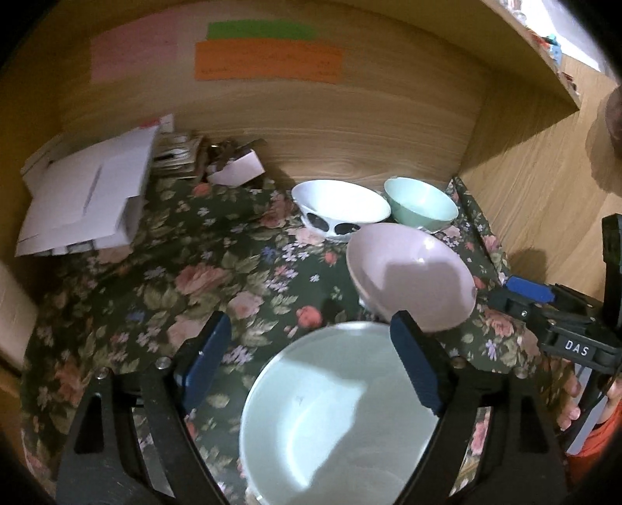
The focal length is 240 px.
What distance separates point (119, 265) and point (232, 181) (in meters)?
0.190

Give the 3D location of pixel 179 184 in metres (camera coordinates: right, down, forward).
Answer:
(-0.141, -0.071, 0.222)

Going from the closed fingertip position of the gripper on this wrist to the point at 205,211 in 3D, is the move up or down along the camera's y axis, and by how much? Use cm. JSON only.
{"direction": "up", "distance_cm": 8.0}

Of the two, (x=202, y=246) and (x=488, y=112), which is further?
(x=488, y=112)

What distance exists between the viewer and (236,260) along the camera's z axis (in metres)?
0.284

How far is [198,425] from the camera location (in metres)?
0.144

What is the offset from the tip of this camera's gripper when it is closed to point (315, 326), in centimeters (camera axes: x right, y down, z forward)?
(0.4, 4.3, 10.6)

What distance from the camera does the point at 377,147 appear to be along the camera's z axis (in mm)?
383

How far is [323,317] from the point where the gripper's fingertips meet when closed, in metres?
0.120

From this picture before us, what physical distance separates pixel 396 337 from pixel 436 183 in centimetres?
48.1

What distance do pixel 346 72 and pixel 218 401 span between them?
0.429m

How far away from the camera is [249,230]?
12.94 inches

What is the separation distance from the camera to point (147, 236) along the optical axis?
0.227 metres

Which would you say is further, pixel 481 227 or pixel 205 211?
pixel 481 227

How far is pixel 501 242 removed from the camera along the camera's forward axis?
354 millimetres

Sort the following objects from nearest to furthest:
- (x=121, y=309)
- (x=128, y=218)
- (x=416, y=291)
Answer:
(x=128, y=218), (x=121, y=309), (x=416, y=291)

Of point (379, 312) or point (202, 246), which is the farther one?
point (202, 246)

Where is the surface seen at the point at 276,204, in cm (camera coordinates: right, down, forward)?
(-4.8, -6.4, 33.0)

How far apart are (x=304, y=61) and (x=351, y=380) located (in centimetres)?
39.0

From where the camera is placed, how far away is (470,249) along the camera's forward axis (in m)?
0.365

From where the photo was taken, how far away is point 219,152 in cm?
29.1

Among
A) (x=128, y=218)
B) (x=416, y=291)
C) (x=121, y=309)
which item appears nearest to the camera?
(x=128, y=218)

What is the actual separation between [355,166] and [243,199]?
8.69 inches

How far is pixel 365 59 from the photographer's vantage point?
0.264 m

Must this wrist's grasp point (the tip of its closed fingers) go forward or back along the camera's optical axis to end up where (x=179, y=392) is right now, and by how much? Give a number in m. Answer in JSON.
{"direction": "back", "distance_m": 0.072}

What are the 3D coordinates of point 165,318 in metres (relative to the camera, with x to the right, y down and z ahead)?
(-0.156, 0.073, 0.214)

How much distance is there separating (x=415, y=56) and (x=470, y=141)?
0.756ft
